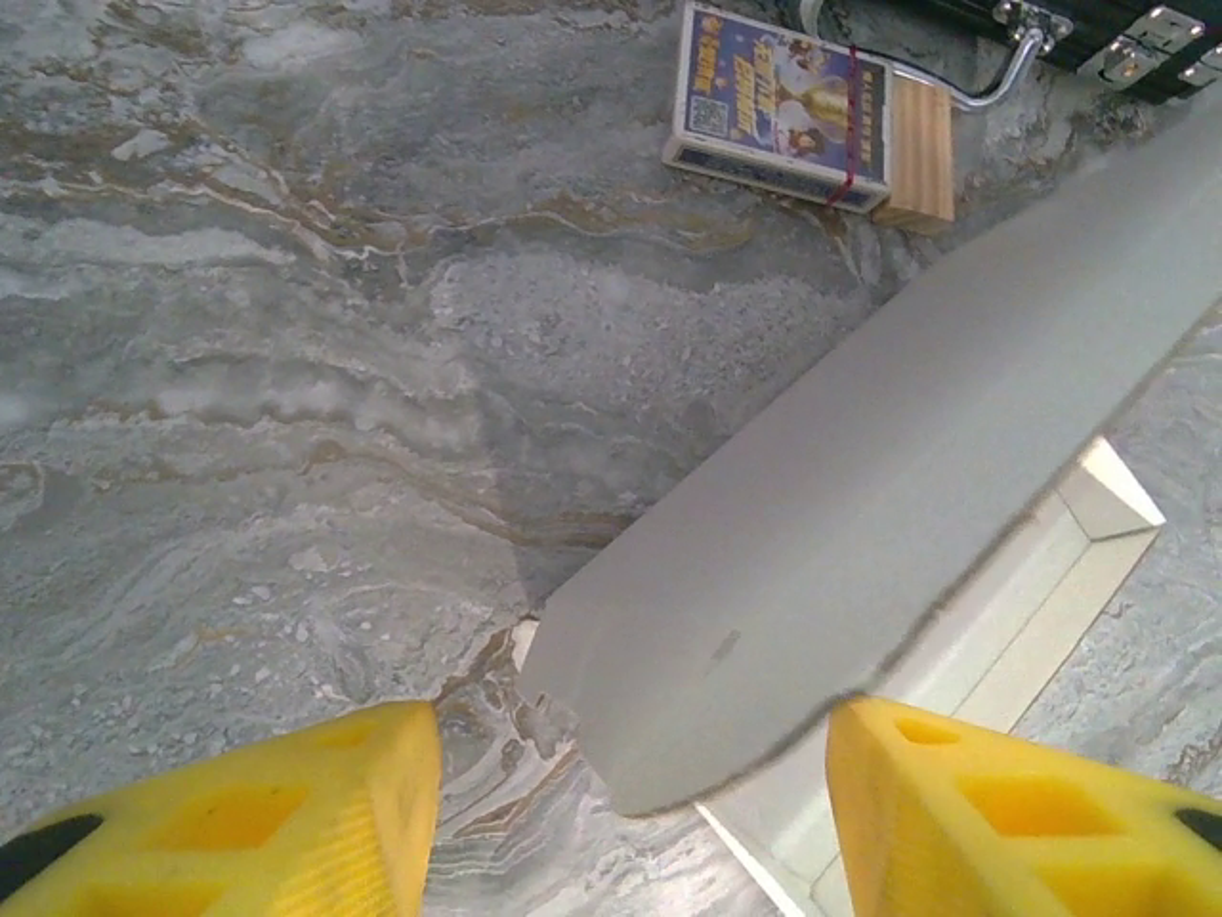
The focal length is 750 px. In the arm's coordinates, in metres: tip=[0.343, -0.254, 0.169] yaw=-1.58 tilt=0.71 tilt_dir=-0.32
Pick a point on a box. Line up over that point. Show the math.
Box: at (783, 113)
Going straight down, the gripper lands at: (508, 673)
Error right in the image ~ 0.094 m
Error up in the image ~ 0.202 m
Image right, in the arm's axes = (cos(yaw), sin(yaw)) = (cos(-1.58), sin(-1.58)) = (-0.009, -1.000)
Image up, in the arm's axes = (-sin(yaw), cos(yaw)) = (1.000, -0.009)
Move = error right * image right + error up * image up = 0.094 * (-0.009, -1.000) + 0.202 * (1.000, -0.009) = (0.201, -0.096) m
Target = tip + move = (0.343, -0.254) + (0.201, -0.096) = (0.544, -0.350) m
Distance to move = sqrt(0.201**2 + (-0.096)**2) = 0.223 m
Lined up to begin with (within 0.02 m)? 0.223 >= 0.02, so no
